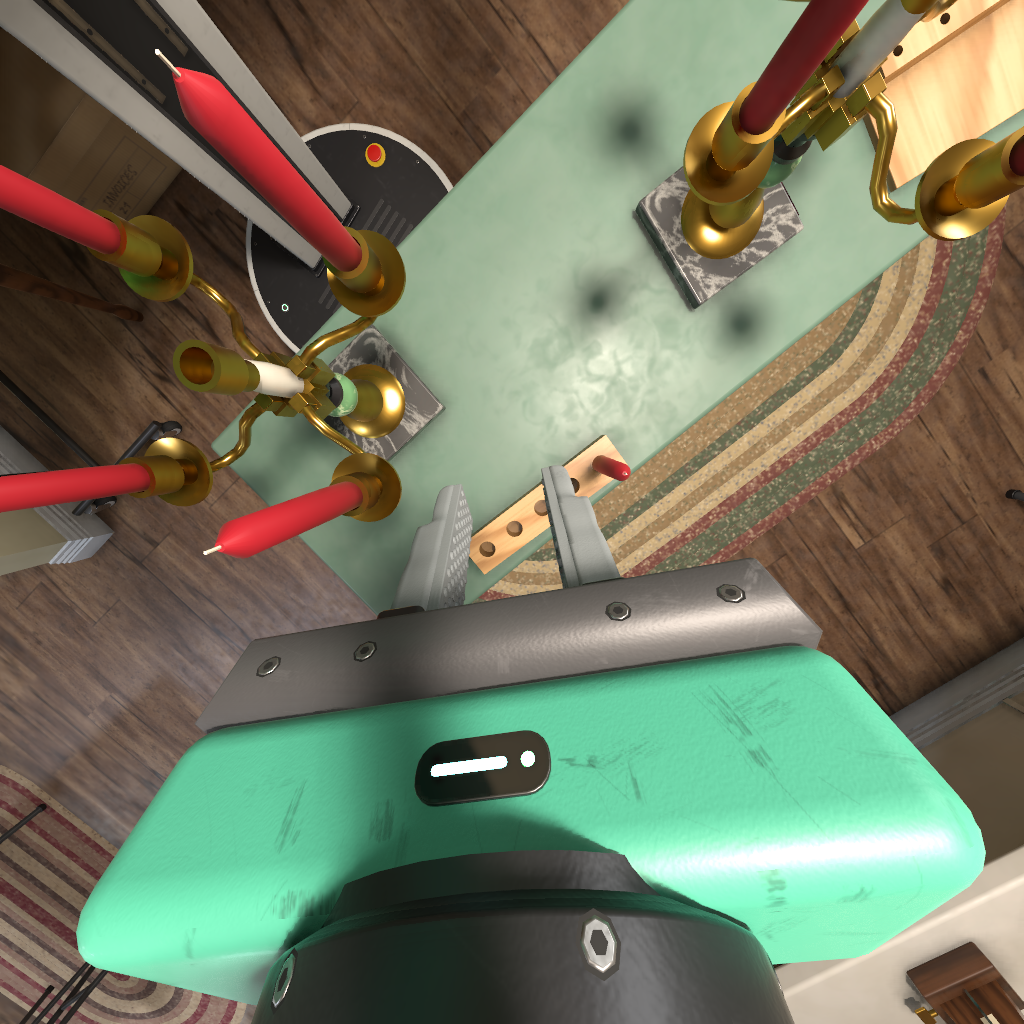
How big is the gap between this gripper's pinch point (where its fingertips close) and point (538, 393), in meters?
0.337

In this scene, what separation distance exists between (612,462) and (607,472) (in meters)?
0.011

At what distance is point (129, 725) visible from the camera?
1.570 metres

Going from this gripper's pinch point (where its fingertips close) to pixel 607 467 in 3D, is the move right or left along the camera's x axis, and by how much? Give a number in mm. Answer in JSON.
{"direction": "right", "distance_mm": 100}

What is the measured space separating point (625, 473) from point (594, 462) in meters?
0.109

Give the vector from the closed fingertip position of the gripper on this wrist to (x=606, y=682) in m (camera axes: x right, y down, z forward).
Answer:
(0.018, 0.034, -0.106)

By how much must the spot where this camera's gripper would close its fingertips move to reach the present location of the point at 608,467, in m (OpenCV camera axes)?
(0.101, -0.038, 0.212)

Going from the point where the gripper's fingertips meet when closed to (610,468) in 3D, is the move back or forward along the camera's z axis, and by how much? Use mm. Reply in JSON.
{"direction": "forward", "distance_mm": 203}

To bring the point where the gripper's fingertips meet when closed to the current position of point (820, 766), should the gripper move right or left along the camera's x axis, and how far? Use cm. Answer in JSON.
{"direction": "right", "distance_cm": 4.0}

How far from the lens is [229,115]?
0.127 meters

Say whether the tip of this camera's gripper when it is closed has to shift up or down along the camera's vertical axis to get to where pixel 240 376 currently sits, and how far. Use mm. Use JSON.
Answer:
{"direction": "up", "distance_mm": 77}

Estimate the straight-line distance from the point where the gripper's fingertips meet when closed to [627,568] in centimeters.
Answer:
126.5

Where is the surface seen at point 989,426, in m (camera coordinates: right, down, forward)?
(1.541, -0.276, 1.200)

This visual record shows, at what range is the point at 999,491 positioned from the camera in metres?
1.240

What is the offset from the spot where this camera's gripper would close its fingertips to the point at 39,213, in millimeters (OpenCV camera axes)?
(-245, -149, 31)

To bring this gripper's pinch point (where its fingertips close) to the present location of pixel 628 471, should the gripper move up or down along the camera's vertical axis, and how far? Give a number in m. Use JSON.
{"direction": "up", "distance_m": 0.031}

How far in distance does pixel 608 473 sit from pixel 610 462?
0.044ft

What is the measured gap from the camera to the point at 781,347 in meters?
0.447

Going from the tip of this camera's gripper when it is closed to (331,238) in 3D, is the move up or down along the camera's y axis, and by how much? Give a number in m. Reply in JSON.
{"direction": "up", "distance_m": 0.138}

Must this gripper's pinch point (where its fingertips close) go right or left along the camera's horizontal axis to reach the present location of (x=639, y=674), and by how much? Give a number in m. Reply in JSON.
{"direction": "right", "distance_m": 0.023}
